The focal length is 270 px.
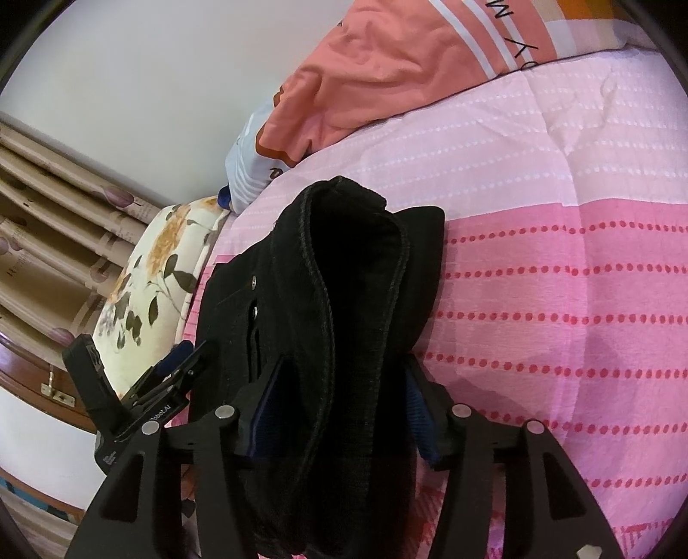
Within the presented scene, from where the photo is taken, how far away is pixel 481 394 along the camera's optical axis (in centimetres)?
9.1

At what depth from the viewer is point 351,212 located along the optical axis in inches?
4.64

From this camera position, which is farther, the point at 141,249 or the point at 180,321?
the point at 141,249

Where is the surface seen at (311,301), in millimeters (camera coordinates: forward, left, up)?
(100, 13, -4)

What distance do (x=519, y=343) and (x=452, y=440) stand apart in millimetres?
54

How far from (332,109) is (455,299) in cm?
26.8

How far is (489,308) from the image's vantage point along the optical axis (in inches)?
4.13

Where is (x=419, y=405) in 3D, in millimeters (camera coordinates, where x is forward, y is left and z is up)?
(79, -24, -37)

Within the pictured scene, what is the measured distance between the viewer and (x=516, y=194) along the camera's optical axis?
0.113 m

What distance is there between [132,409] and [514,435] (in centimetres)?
25.1

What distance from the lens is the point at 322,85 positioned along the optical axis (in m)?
0.233

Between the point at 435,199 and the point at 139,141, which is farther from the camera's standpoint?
the point at 139,141

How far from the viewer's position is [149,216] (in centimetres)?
73.6

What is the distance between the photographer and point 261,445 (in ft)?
0.216

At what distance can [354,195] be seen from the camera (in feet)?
0.380

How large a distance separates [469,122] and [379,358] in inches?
7.09

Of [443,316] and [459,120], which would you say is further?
[459,120]
